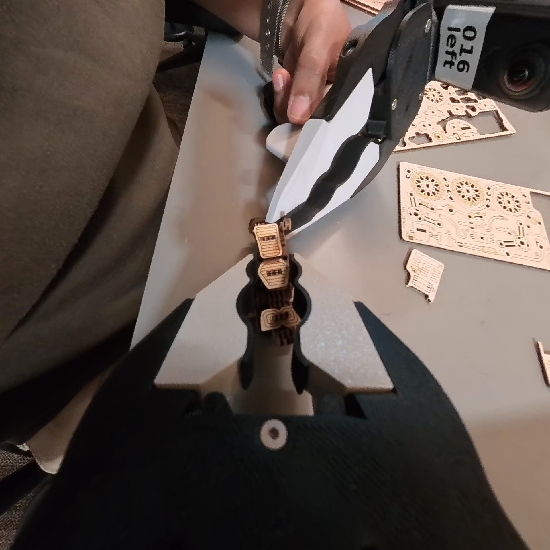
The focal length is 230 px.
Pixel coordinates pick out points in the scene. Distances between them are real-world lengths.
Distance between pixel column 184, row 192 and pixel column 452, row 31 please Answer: About 0.209 meters
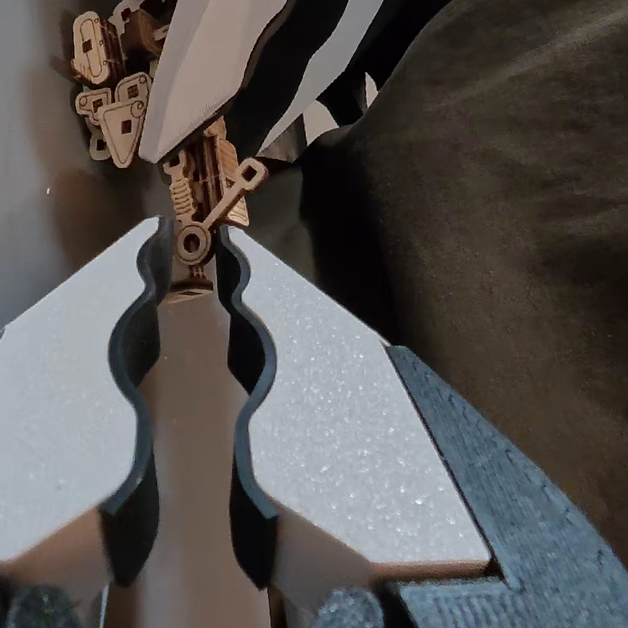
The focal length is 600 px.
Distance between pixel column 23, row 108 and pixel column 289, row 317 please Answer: About 0.096 meters
